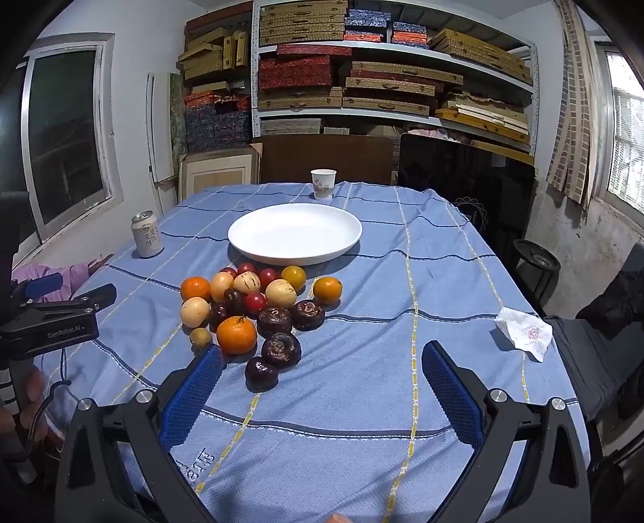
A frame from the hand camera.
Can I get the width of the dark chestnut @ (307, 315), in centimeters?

4.1

